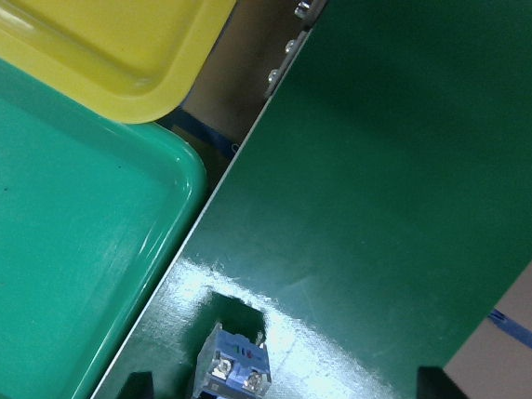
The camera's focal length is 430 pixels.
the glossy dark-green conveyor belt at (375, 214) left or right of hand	right
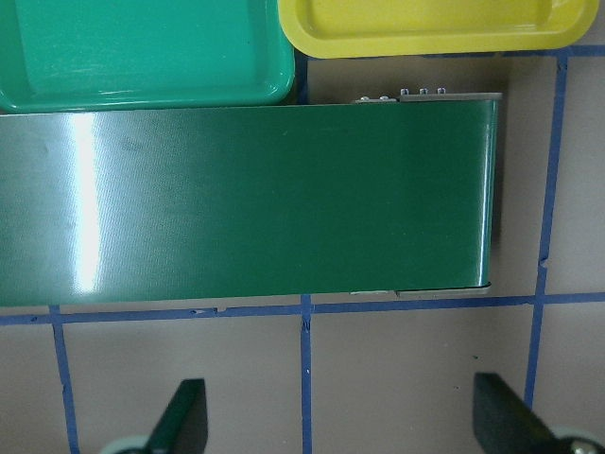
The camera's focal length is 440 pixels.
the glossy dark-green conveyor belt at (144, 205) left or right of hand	left
